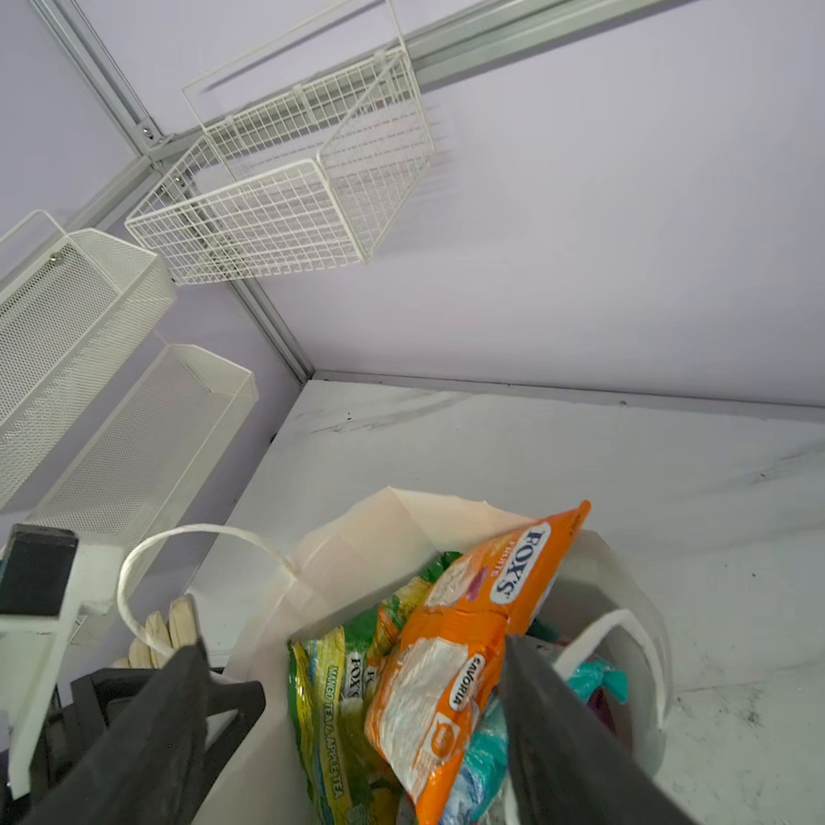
(1) Is the separation between the orange packet near (440, 677) and the tool tip below 40 cm? Write 1 for yes and 0 for no.
Solution: 1
(2) In gripper-forward terms, how far away is the green packet near (353, 786) from the tips?
Solution: 8.8 cm
(3) Tell me the horizontal and vertical moves to align the end effector with the green packet near (353, 786).
Solution: 0.2 cm to the right and 22.5 cm down
